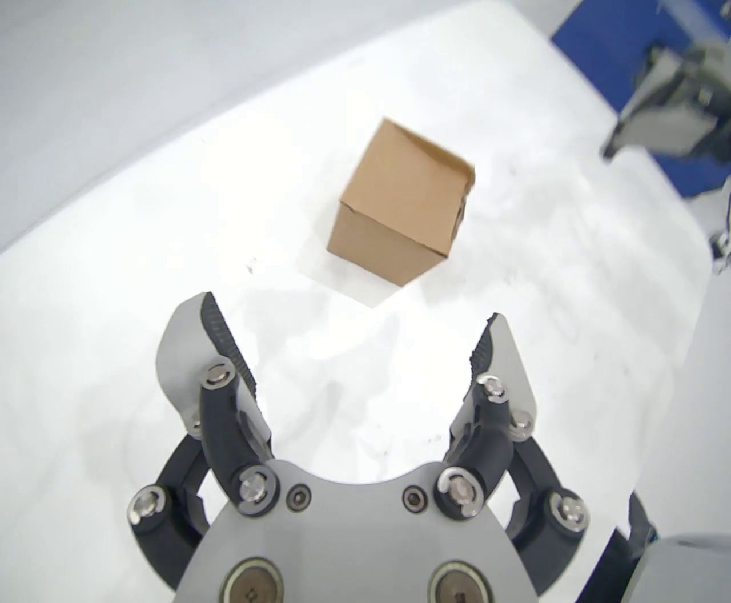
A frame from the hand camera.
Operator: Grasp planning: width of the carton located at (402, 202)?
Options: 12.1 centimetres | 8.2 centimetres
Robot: 8.2 centimetres
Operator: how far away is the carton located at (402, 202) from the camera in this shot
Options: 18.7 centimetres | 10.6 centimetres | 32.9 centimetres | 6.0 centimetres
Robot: 18.7 centimetres
